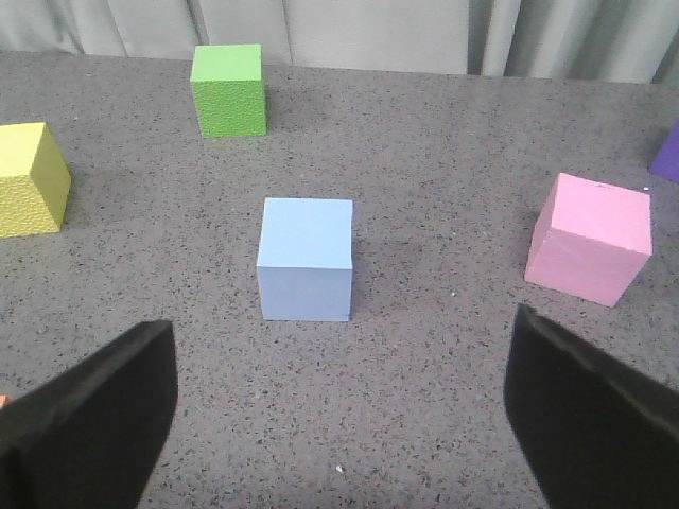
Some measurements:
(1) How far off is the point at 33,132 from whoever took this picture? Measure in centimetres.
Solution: 40 cm
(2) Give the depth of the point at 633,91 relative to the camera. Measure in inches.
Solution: 22 in
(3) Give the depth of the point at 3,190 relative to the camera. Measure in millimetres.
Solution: 373 mm
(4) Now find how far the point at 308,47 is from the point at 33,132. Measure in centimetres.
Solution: 30 cm
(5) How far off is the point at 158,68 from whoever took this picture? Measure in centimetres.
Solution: 58 cm
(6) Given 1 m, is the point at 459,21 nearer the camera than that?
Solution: Yes
